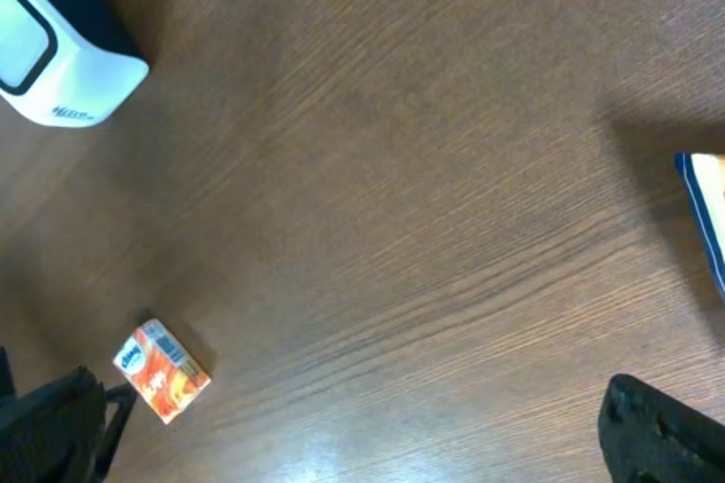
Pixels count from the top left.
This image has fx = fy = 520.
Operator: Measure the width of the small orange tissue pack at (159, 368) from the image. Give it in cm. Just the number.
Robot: 7.5
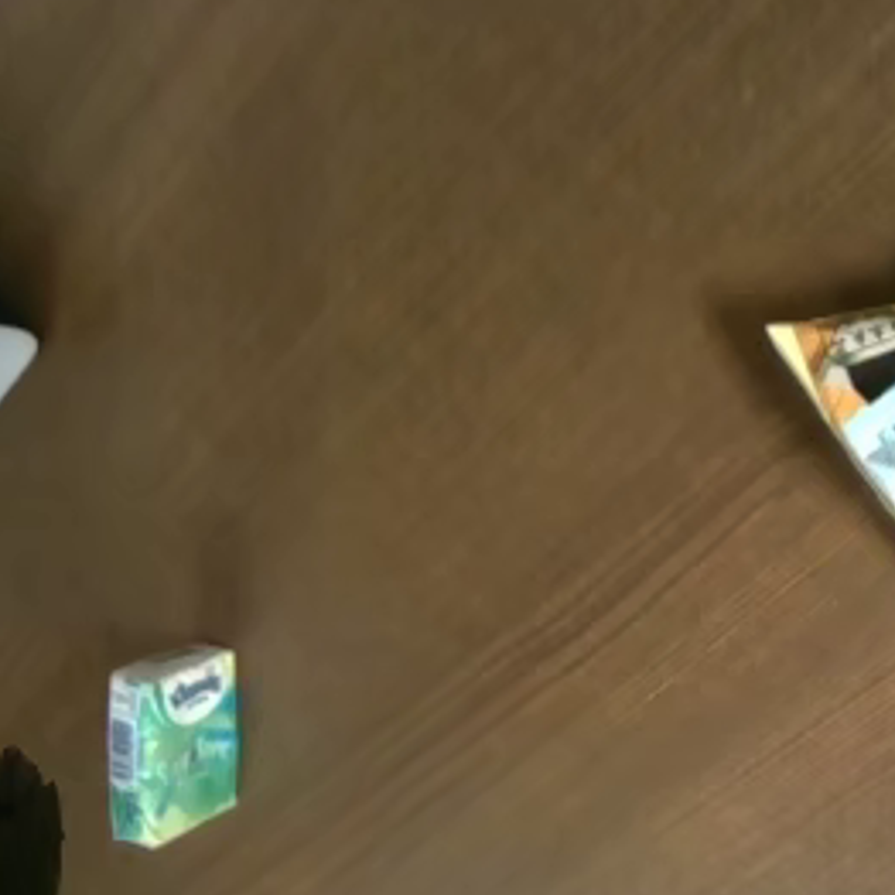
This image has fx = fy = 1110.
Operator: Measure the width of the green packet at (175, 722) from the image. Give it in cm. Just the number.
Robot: 5.7
